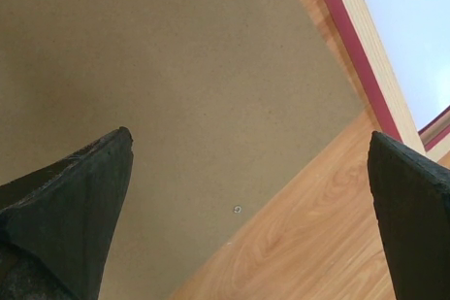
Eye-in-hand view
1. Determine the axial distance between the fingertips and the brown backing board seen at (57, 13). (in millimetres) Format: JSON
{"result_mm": 81}
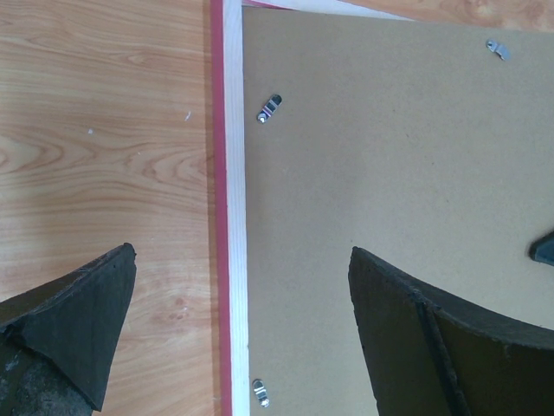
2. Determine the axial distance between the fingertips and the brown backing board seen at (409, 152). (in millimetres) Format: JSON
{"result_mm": 151}
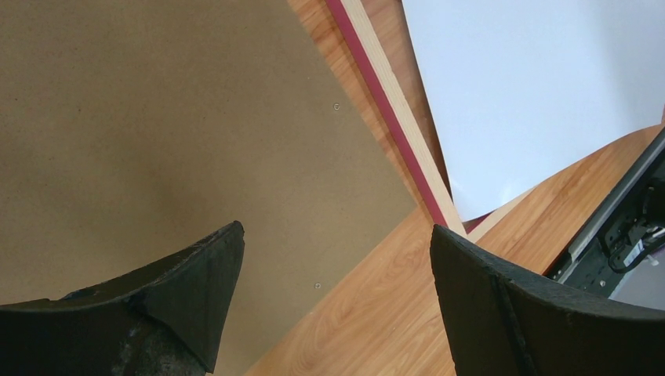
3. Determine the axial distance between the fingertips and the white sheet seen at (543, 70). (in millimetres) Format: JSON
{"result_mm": 234}
